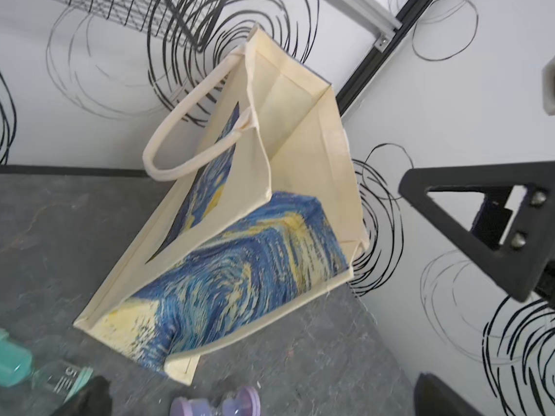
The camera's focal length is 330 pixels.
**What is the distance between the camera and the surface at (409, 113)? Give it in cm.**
70.6

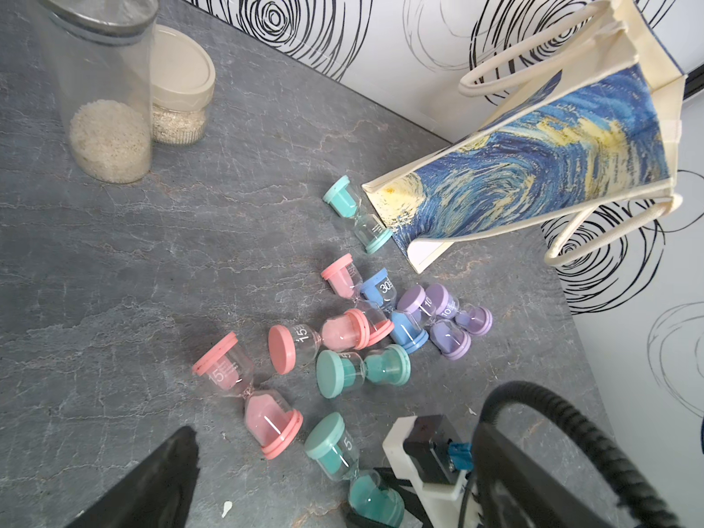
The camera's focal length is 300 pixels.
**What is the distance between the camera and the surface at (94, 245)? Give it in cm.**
24.7

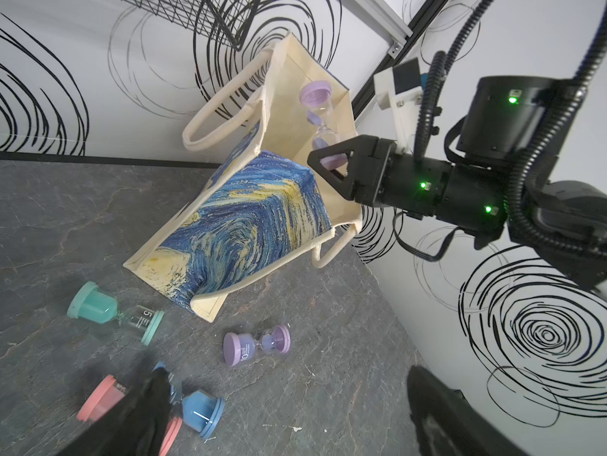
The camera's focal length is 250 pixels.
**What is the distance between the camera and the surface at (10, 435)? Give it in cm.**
22.7

